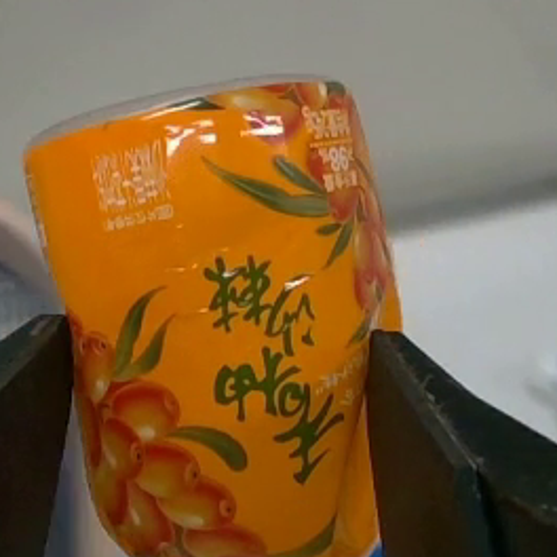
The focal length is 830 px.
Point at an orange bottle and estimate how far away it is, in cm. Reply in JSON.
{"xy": [212, 216], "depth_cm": 12.8}
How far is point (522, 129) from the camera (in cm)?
77.0
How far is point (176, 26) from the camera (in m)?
0.551
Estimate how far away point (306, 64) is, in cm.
61.5
